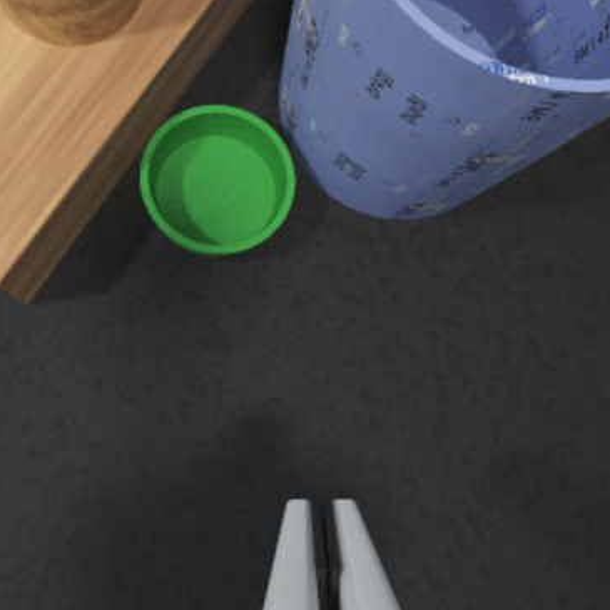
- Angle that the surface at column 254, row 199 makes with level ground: 0°
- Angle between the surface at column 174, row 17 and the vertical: 90°
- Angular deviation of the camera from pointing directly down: 13°
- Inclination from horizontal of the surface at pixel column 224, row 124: 82°
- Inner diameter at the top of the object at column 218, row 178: 5 cm
